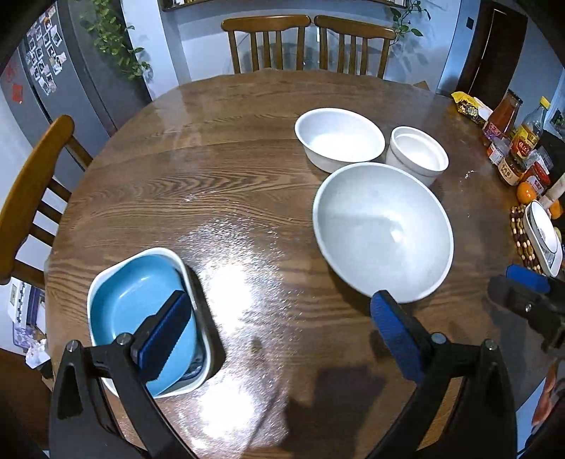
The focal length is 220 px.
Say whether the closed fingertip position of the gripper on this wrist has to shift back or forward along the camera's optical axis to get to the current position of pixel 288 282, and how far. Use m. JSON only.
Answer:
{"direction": "forward", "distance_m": 0.077}

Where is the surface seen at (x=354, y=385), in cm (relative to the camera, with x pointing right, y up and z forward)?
(6.5, -14.3, 15.5)

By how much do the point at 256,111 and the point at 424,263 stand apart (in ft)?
1.19

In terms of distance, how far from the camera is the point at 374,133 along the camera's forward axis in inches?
9.97

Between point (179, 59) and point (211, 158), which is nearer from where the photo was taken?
point (211, 158)

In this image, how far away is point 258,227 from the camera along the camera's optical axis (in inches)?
9.33

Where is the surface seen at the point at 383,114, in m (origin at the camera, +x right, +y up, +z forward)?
(0.200, 0.232, 0.355)

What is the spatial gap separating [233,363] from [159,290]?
10.1cm

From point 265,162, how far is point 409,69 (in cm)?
148.0

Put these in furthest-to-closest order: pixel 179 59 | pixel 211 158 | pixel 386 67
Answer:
pixel 386 67 → pixel 179 59 → pixel 211 158

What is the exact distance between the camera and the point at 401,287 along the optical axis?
0.17 m

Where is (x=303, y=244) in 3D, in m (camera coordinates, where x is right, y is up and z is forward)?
(0.020, -0.014, 0.227)

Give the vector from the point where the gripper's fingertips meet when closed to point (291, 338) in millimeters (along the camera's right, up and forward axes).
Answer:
(8, -63, 50)

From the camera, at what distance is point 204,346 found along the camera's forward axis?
15.4 centimetres

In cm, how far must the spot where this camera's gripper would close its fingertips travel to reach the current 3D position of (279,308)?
7.5

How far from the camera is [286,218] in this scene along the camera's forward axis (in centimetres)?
24.2

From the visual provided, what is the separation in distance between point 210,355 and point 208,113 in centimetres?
40.5

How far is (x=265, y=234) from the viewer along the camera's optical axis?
233mm

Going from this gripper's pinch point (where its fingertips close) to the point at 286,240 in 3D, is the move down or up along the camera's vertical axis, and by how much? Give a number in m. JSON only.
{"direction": "up", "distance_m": 0.024}

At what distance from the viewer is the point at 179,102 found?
40.6 cm

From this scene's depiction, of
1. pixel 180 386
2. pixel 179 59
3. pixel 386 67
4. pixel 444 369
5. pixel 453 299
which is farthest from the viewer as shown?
pixel 386 67

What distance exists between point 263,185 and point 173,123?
272mm

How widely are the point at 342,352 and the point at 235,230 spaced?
0.553 ft

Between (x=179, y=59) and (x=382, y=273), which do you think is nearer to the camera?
(x=382, y=273)

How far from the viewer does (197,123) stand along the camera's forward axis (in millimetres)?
346

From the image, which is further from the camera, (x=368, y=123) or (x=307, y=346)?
(x=368, y=123)

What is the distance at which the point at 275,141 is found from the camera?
12.10 inches
